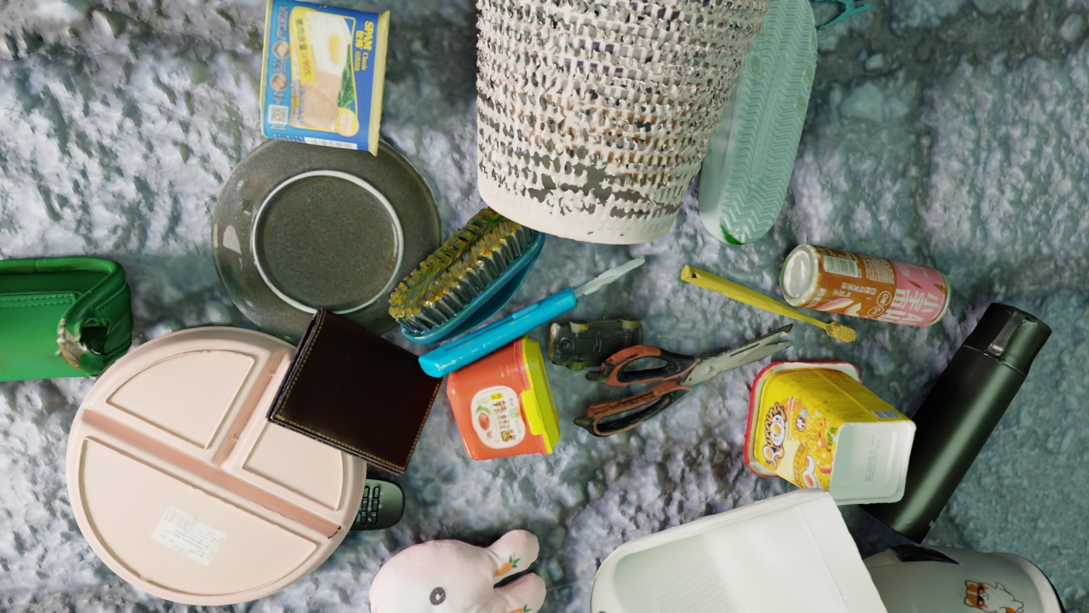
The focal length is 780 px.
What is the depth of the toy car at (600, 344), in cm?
68.0
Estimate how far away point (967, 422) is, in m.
0.730
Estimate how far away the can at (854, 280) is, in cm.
71.7
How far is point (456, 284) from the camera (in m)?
0.604
